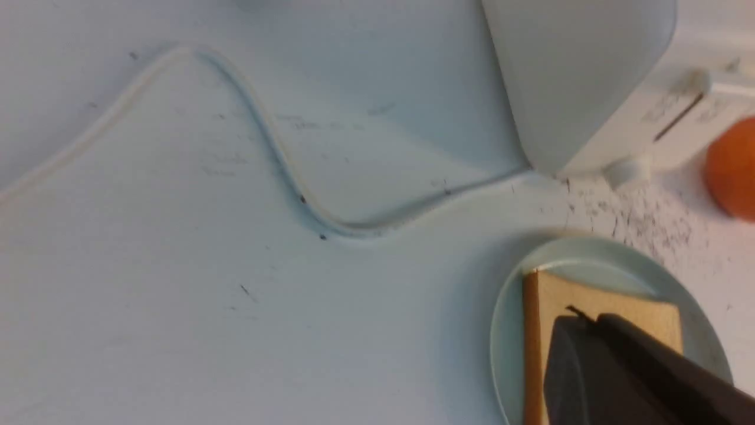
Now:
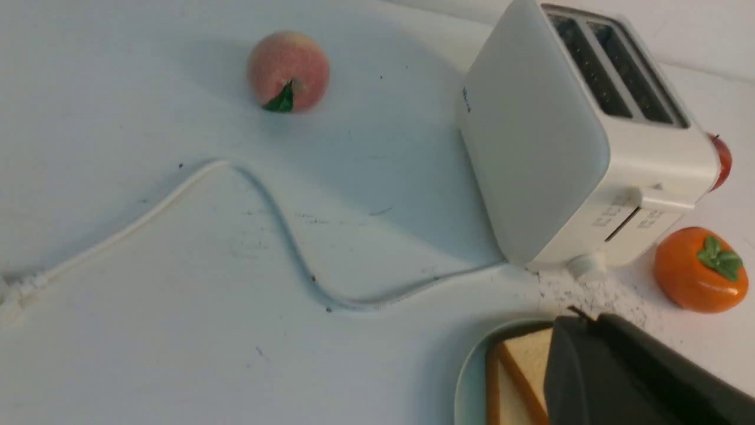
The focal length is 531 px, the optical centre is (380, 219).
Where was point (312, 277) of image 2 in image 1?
[301, 197]
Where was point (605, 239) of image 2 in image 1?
[654, 138]
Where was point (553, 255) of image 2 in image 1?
[589, 159]
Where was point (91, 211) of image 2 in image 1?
[28, 119]
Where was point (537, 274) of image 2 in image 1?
[566, 182]
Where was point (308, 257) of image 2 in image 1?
[295, 169]
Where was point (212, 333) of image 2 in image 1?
[181, 262]
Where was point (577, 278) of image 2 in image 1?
[615, 187]
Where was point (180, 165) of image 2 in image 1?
[133, 55]
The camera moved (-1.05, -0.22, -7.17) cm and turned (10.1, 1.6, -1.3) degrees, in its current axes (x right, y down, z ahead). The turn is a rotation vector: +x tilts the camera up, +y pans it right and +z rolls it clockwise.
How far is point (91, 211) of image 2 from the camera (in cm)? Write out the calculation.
In image 1: (28, 119)
Lens distortion: small
Without the rotation = (28, 119) rotated by (-10.1, -1.6, 1.3) degrees = (14, 205)
Parallax in x = 14 - 91 = -77 px
Pixels from centre = 14 - 380 = -366 px
Depth = (focal length * move right - pixels from centre * move ahead) / parallax = (531 * (-1.05) - (-366) * (-7.17)) / (-77) = (-557.55 - 2624.22) / (-77) = -3181.77 / (-77) = 41.3 cm
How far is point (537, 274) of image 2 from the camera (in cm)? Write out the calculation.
In image 1: (566, 182)
Lens distortion: small
Without the rotation = (566, 182) rotated by (-10.1, -1.6, 1.3) degrees = (550, 280)
Parallax in x = 550 - 537 = 13 px
Pixels from centre = 550 - 380 = 170 px
Depth = (focal length * move right - pixels from centre * move ahead) / parallax = (531 * (-1.05) - 170 * (-7.17)) / 13 = (-557.55 - (-1218.9)) / 13 = 661.35 / 13 = 50.9 cm
